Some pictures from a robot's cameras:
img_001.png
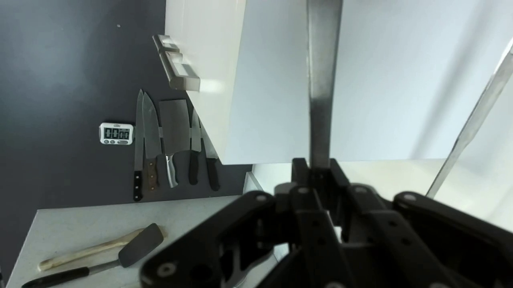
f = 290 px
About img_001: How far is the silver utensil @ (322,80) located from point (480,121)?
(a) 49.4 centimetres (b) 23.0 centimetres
(b) 23.0 centimetres
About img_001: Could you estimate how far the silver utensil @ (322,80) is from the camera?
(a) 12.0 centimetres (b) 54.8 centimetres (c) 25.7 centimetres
(a) 12.0 centimetres
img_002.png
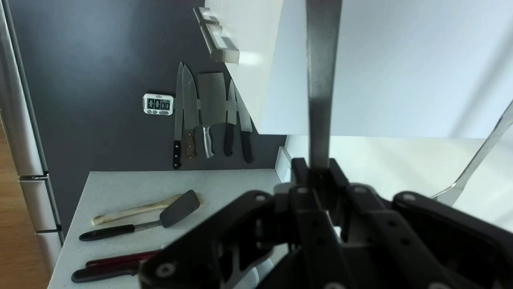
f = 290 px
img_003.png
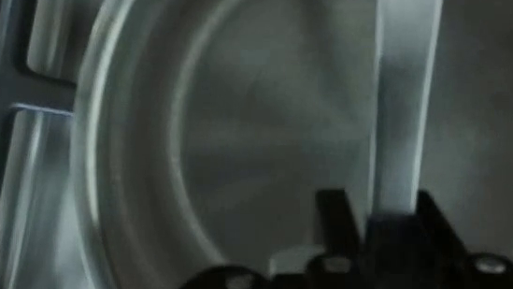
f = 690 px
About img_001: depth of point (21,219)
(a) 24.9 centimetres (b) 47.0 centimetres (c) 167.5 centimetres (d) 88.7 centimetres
(d) 88.7 centimetres
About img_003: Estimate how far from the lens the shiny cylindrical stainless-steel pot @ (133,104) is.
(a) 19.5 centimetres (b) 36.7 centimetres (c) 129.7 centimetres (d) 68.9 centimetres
(a) 19.5 centimetres
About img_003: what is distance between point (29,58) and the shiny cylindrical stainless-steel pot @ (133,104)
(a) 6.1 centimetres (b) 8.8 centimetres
(b) 8.8 centimetres
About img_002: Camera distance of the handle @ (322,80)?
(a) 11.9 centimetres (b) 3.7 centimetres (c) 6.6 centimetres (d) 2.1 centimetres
(a) 11.9 centimetres
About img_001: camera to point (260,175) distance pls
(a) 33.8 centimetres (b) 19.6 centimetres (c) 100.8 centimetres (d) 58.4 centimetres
(c) 100.8 centimetres
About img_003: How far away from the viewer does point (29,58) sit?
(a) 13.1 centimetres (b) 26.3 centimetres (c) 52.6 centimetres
(b) 26.3 centimetres
